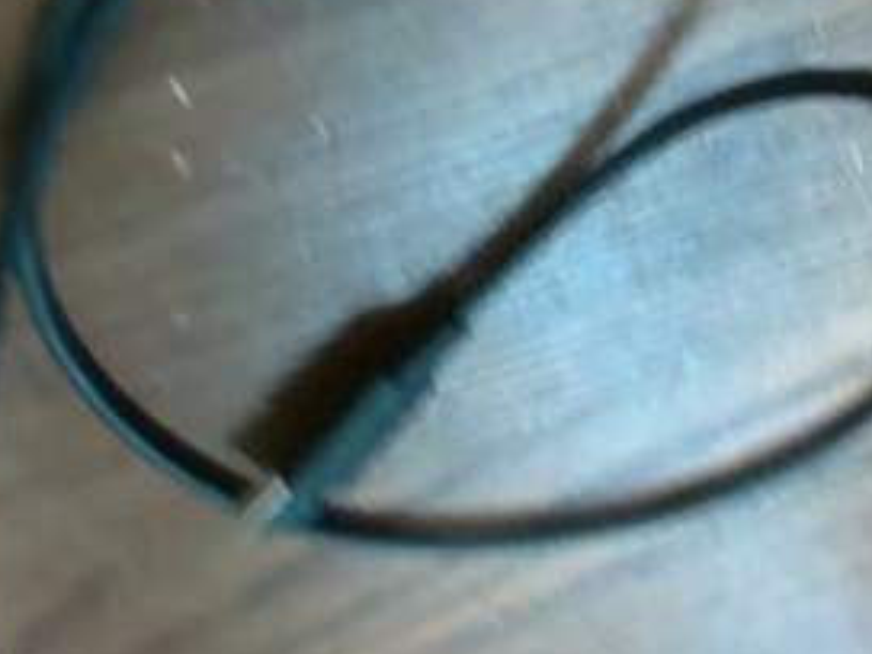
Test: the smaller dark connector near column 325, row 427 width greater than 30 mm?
no

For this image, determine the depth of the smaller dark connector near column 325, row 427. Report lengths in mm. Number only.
170

